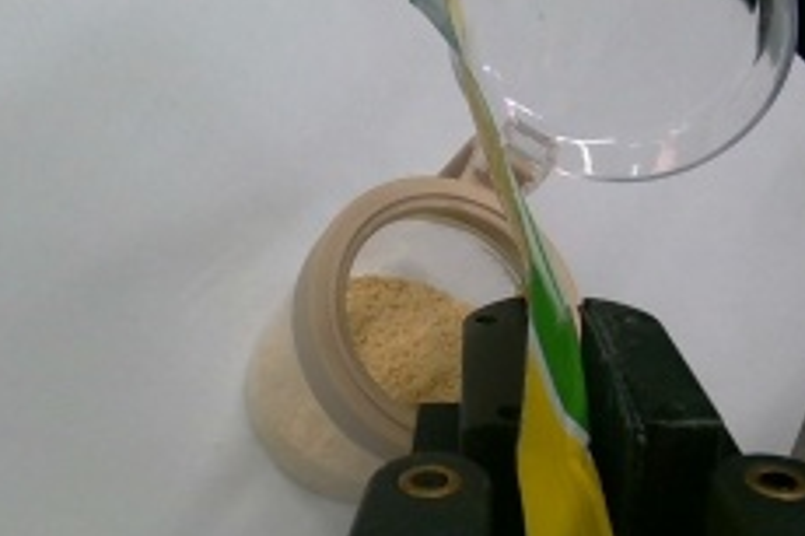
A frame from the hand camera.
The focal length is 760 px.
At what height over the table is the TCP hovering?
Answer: The drop is 6.8 inches.
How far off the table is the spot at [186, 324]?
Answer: It's 0.0 inches up.
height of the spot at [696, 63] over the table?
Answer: Its height is 5.8 inches.
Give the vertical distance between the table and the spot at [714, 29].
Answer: Its height is 6.2 inches.
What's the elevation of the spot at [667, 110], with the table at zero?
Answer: Its height is 5.3 inches.
